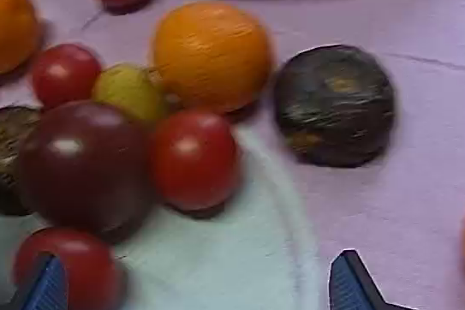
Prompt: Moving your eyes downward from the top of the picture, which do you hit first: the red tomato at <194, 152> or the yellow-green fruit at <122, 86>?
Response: The yellow-green fruit

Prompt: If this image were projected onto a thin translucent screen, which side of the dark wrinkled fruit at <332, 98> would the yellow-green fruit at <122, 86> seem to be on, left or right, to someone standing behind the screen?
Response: Right

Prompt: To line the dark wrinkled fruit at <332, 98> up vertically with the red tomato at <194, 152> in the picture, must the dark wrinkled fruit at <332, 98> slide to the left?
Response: Yes

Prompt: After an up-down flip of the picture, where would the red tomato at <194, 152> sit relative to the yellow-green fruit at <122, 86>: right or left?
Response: Right

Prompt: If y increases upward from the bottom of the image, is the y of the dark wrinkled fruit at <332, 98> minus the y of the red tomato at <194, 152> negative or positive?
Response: Positive

